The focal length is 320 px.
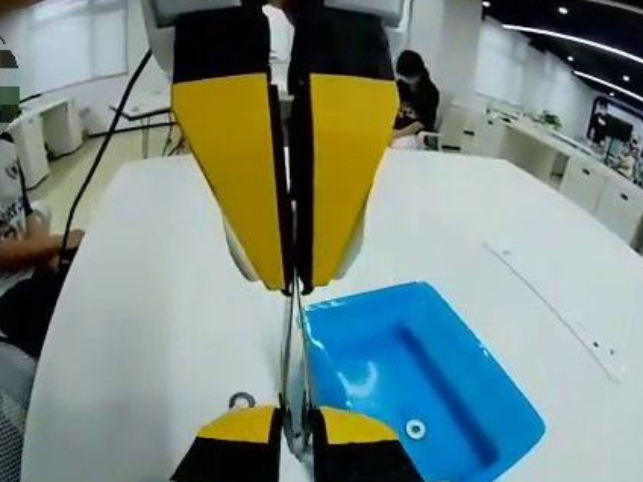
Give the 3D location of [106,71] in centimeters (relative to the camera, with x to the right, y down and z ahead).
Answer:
(-278.7, -233.3, 313.5)

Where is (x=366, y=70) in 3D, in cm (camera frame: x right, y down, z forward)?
(1.1, -3.9, 6.6)

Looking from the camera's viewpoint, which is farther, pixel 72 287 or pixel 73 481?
pixel 72 287

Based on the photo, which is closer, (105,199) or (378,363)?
(378,363)

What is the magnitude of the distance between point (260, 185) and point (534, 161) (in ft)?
11.883

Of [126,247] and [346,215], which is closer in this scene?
[346,215]

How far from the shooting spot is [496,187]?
70.4cm

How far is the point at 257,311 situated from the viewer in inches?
11.38

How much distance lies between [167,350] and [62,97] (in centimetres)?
477.5

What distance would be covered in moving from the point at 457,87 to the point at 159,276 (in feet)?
15.210

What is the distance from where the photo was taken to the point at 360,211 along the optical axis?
69mm

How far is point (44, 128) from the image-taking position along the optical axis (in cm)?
264.1

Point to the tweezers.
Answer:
[294,349]

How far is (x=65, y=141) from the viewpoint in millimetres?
2920

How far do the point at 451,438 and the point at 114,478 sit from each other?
0.240m

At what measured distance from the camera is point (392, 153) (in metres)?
0.792

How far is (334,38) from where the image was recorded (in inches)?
2.55

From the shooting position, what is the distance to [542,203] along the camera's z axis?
2.218 feet
